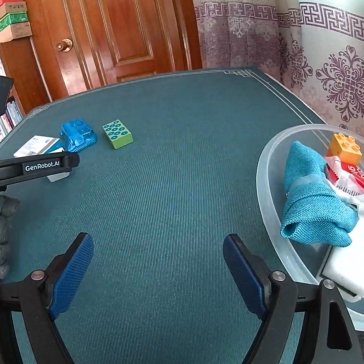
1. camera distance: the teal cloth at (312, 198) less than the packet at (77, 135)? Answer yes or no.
Yes.
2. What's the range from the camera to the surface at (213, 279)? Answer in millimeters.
127 millimeters.
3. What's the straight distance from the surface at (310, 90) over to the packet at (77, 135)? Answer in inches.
17.1 inches.
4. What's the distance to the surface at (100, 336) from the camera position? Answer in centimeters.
9.7 centimeters.
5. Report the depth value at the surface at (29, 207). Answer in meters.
0.193 meters.
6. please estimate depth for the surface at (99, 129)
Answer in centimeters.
30.9 centimeters.
